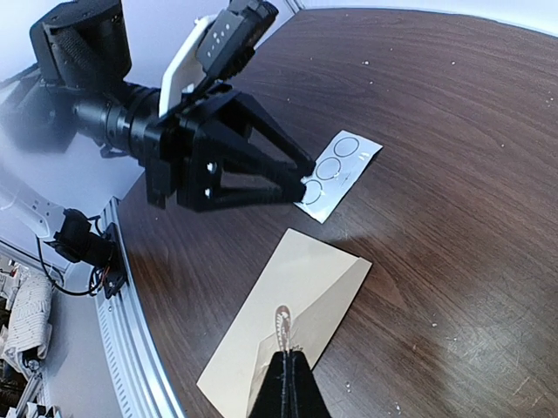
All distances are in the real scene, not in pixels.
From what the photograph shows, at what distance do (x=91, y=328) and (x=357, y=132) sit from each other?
59.5 centimetres

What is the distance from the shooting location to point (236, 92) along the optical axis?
0.21m

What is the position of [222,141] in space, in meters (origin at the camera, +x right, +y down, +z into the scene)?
(-0.036, -0.039, 0.171)

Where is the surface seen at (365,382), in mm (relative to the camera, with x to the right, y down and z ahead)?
(70, 149, 214)

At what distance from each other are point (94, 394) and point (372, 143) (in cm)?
60.5

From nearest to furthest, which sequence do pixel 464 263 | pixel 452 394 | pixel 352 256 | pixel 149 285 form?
pixel 452 394, pixel 464 263, pixel 352 256, pixel 149 285

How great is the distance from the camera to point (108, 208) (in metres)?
0.68

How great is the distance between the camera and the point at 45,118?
0.571 feet

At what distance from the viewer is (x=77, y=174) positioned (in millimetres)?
616

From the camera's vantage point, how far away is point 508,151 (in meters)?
0.23

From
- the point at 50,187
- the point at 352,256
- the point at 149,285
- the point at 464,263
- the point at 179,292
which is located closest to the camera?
the point at 464,263

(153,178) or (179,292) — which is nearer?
(153,178)

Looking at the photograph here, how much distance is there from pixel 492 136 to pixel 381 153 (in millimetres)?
129

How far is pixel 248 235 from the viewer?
1.206ft

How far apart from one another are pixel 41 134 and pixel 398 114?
0.38 meters

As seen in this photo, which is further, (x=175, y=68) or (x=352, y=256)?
(x=352, y=256)

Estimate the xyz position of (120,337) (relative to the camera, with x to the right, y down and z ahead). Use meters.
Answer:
(-0.270, 0.217, 0.409)

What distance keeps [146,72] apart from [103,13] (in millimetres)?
547

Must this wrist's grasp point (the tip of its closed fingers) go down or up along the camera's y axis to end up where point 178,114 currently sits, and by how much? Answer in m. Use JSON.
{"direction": "up", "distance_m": 0.113}

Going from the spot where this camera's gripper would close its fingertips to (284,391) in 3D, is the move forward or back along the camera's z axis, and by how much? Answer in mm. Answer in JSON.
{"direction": "back", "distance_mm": 24}

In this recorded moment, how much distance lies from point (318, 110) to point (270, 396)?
40.2cm

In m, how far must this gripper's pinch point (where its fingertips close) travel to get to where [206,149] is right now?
0.13

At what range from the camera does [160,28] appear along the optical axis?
56.1 cm

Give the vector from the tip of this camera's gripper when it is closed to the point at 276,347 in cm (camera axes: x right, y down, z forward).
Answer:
(-0.8, 8.5, 17.9)

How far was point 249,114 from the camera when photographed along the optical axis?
208mm

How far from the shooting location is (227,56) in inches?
5.92
